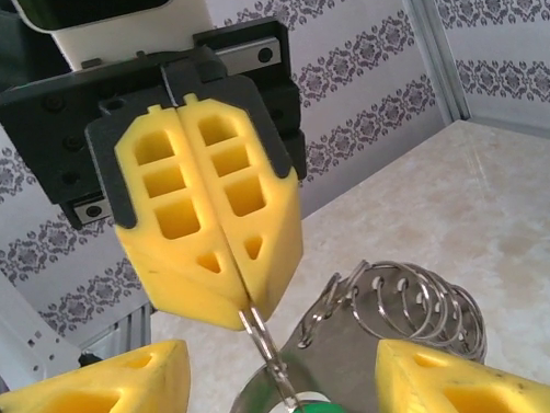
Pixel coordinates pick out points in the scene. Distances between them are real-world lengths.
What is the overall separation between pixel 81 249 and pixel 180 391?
764 mm

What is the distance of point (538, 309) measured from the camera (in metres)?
0.433

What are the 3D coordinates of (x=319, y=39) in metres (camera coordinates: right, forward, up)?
(0.081, 0.775, 0.302)

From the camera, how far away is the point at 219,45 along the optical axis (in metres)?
0.157

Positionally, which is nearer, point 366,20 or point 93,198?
point 93,198

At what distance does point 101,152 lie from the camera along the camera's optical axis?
120mm

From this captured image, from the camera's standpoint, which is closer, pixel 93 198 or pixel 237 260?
pixel 237 260

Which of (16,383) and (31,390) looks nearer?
(31,390)

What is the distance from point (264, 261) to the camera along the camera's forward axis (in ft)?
0.359

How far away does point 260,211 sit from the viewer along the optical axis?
11.5 cm

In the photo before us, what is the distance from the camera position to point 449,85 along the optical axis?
0.853 meters

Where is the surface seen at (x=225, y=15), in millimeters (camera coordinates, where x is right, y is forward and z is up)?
(-84, 717, 320)

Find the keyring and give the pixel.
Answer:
[423,309]

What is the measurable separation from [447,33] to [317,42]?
0.820ft

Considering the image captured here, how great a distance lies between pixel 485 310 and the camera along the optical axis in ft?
1.513

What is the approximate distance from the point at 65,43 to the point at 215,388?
0.517 meters

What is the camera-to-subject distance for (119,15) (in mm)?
127

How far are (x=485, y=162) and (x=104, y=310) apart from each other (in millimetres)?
731
